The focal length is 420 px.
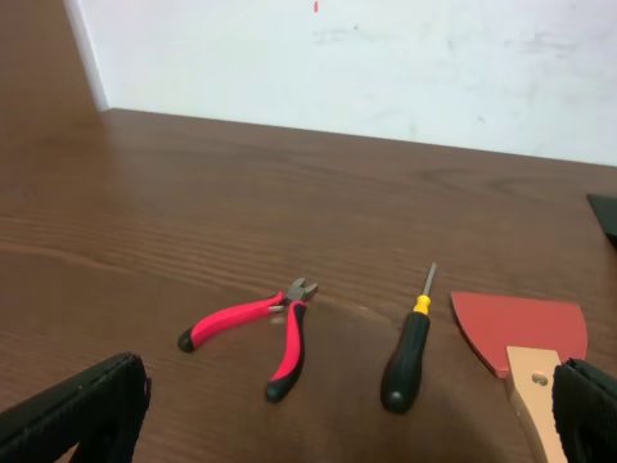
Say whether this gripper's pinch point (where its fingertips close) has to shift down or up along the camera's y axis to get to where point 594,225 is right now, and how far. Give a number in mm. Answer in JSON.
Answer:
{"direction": "up", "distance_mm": 40}

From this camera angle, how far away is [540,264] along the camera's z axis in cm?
36.0

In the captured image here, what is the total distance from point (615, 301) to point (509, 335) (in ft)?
0.386

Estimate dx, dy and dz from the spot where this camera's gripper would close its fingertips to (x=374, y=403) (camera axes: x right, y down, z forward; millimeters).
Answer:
(33, 74, 164)

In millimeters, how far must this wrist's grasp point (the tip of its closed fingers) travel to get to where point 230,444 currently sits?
181

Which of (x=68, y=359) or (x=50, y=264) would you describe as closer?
(x=68, y=359)

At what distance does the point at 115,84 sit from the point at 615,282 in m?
0.731

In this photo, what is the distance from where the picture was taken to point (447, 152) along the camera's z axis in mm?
555

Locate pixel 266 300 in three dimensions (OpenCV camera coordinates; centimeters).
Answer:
(-3.1, 5.3, 32.6)

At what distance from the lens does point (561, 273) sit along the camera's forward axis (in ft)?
1.144

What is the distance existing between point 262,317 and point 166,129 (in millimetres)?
427

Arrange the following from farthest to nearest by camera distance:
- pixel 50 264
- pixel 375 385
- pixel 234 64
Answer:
pixel 234 64 → pixel 50 264 → pixel 375 385

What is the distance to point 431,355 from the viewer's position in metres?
0.285

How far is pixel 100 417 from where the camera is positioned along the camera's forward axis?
8.4 centimetres

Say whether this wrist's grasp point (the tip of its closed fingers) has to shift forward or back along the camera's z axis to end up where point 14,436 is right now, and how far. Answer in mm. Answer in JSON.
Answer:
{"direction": "back", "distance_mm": 30}

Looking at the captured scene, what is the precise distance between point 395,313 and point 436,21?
371mm

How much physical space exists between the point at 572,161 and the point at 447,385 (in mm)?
420

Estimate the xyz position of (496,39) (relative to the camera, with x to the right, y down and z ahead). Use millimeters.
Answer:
(226, -231, 479)

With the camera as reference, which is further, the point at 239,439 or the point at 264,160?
the point at 264,160

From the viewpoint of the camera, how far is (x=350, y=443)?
0.784ft

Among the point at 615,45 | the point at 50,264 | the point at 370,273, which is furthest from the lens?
the point at 615,45

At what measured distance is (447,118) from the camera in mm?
551

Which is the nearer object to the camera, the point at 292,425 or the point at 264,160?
the point at 292,425

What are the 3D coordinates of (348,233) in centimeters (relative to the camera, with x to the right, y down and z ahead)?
(4.1, 0.2, 41.2)

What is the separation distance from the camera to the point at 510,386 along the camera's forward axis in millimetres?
253

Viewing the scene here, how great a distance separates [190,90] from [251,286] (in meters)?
0.420

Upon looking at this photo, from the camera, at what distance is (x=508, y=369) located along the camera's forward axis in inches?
10.18
